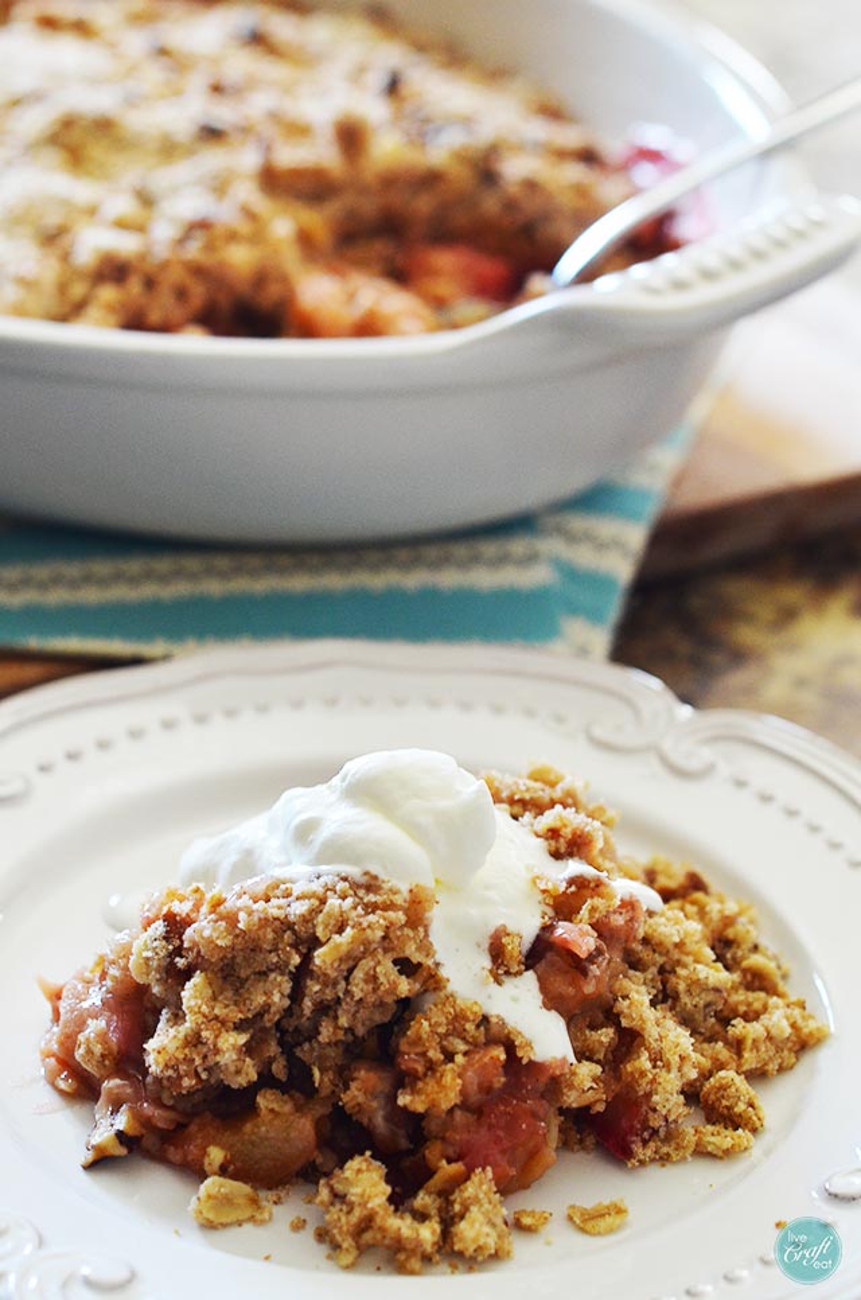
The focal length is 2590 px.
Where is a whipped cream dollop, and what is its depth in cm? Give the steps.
Pixel: (423, 851)
Endpoints: (277, 802), (653, 907)
Span in pixels = sqrt((653 - 277)^2 + (907 - 802)^2) = 390 px
Real span ≈ 6.3 cm
Depth = focal length * real span / span in pixels = 2590 * 6.3 / 390 = 41.8 cm
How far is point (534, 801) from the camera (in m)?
0.451
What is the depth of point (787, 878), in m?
0.476
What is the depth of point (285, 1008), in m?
0.408
